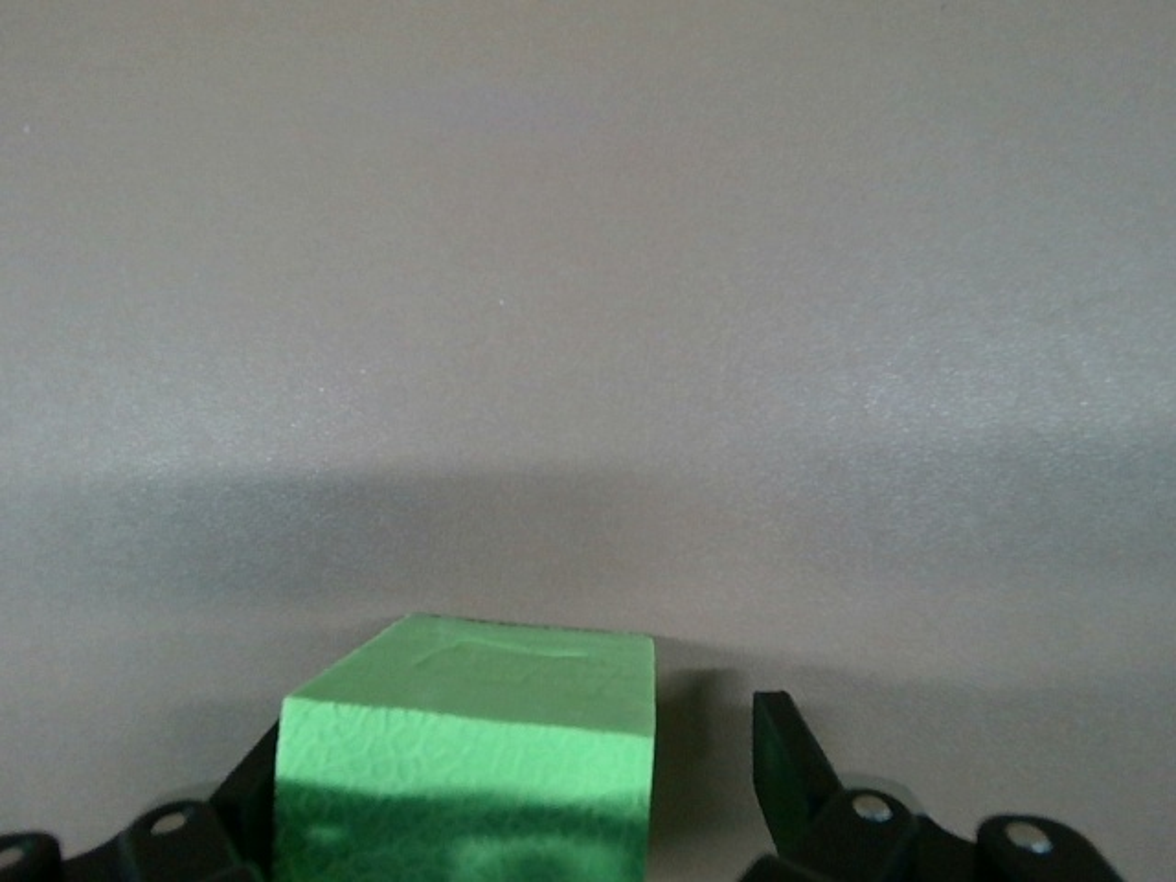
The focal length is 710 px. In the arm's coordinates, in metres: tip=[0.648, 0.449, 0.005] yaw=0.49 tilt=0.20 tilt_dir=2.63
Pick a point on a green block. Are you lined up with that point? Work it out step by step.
Green block: at (463, 752)
Spot straight below the gripper: (545, 702)
Gap right in the image ≈ -0.003 m
Gap up in the image ≈ 0.009 m, after correcting for the viewing angle (in raw pixels, the point is below the landing spot)
Image right, in the arm's axes = (cos(yaw), sin(yaw)) = (cos(0.49), sin(0.49)) = (0.882, 0.471)
Image up, in the arm's axes = (-sin(yaw), cos(yaw)) = (-0.471, 0.882)
Move = gap right × image right + gap up × image up = -0.003 × (0.882, 0.471) + 0.009 × (-0.471, 0.882) = (-0.007, 0.007) m
New position = tip + move = (0.648, 0.449) + (-0.007, 0.007) = (0.641, 0.456) m
Distance to move = √((-0.007)² + 0.007²) = 0.010 m
Lined up (within 0.02 m)? 0.010 < 0.02, so yes
